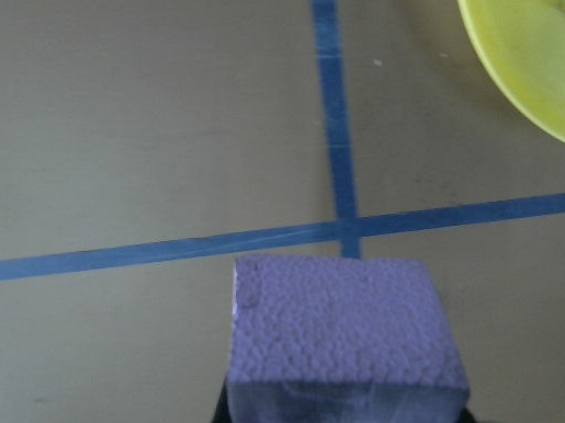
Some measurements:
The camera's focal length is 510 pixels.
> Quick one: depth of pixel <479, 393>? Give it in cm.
25.9 cm
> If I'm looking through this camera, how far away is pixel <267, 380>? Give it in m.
0.116 m
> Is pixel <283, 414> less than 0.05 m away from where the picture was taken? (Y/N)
N
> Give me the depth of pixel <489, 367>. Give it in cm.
25.3 cm
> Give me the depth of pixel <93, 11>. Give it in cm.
18.7 cm
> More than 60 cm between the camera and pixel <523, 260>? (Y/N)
N
